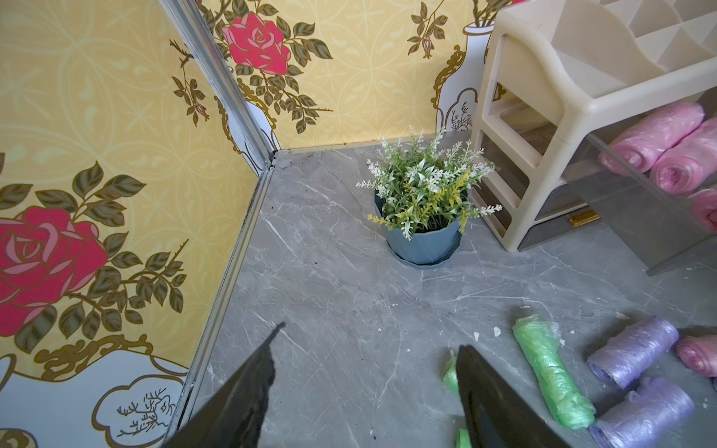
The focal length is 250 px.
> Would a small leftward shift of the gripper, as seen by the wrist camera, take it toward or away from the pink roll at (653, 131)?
away from
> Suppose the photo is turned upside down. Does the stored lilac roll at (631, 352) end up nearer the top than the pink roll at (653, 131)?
yes
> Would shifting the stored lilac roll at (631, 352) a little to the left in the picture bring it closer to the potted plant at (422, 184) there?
yes
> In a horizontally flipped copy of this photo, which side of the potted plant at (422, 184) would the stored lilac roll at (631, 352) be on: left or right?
left
